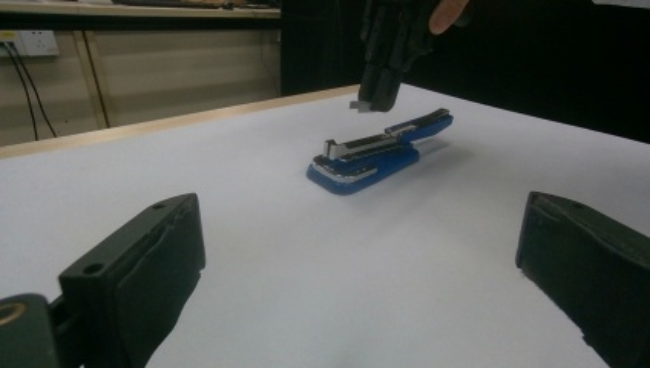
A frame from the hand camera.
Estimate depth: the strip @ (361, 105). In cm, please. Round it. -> Estimated at 33 cm.
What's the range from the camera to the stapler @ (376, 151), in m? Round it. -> It's 0.34 m away.
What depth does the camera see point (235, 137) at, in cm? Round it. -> Point (235, 137) sits about 40 cm away.
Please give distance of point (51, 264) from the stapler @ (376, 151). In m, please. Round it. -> It comes to 0.27 m.
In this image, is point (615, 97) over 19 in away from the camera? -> Yep.
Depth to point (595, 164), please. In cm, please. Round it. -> I'd say 42 cm.
